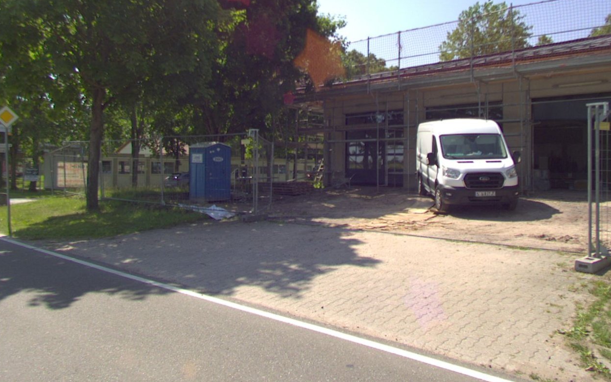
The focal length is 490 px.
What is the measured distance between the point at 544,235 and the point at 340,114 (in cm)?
1601

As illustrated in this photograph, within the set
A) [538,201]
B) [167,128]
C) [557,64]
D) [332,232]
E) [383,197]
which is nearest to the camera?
[332,232]

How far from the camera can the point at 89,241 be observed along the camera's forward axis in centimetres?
1011

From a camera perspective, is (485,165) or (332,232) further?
(485,165)

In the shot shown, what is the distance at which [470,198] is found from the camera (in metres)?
11.8

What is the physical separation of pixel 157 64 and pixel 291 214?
17.1ft

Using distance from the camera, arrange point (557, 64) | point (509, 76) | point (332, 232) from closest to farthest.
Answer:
point (332, 232), point (557, 64), point (509, 76)

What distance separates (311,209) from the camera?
51.0ft

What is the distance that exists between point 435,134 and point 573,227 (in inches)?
176

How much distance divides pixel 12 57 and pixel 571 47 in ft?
51.3

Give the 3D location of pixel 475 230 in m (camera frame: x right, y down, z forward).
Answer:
(3.46, 0.77, 9.86)

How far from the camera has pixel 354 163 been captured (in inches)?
1051

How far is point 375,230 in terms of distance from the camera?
930 centimetres

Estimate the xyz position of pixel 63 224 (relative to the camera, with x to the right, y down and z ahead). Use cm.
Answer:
(-599, 80, 1227)

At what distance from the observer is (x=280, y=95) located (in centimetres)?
1680

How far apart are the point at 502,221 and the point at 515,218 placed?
586mm

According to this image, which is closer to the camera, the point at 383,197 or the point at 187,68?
the point at 187,68

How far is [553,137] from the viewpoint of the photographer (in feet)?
96.3

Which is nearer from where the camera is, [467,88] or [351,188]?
[467,88]

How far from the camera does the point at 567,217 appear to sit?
36.9 feet

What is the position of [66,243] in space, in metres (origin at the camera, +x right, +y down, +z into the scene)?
(-4.86, 1.02, 10.12)

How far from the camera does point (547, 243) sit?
26.2 ft

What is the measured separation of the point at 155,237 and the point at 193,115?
12.3 meters
